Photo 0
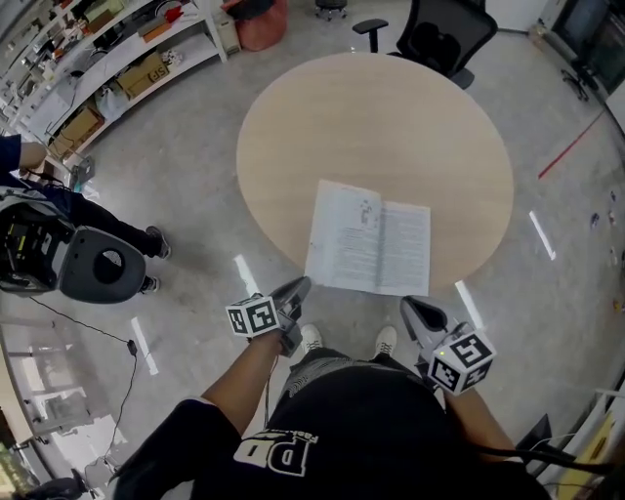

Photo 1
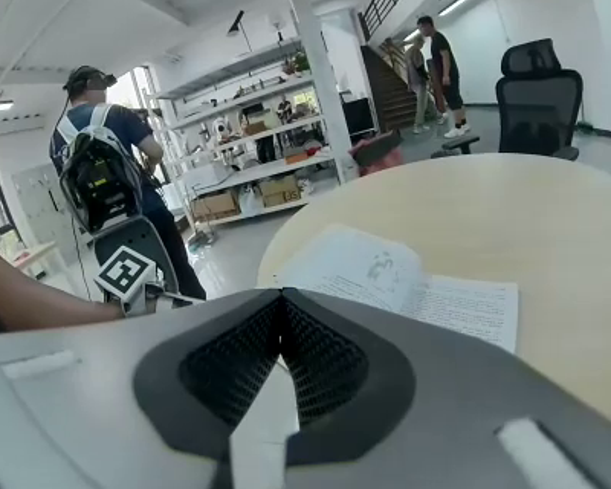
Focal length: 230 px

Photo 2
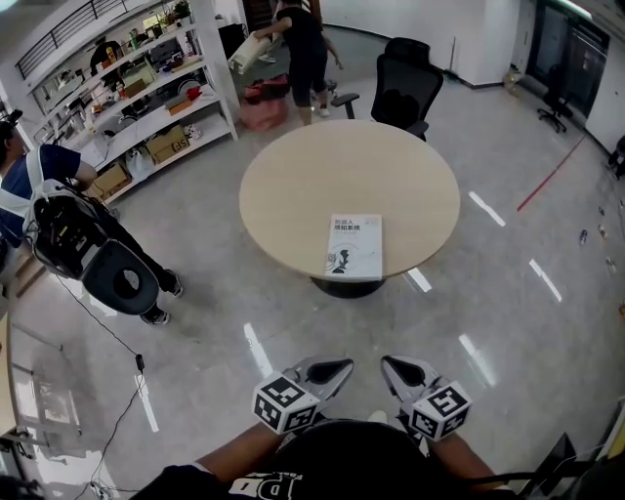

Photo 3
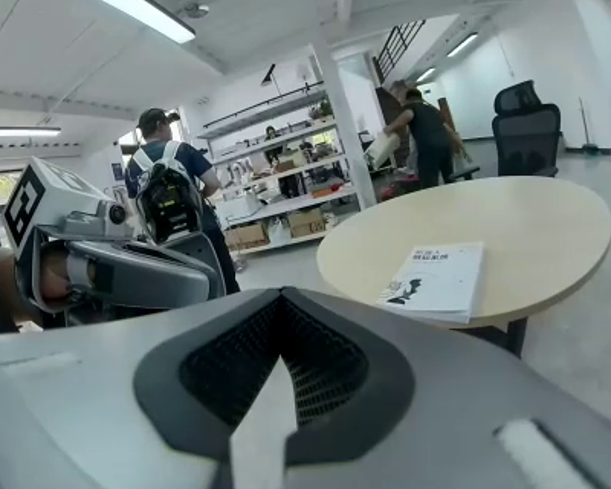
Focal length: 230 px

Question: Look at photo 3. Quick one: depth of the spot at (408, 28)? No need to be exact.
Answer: 3.8 m

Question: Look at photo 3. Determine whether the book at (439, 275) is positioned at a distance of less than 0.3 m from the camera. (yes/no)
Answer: No

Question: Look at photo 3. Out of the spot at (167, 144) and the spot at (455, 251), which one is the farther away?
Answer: The spot at (167, 144)

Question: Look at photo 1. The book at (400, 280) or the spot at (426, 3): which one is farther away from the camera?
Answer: The spot at (426, 3)

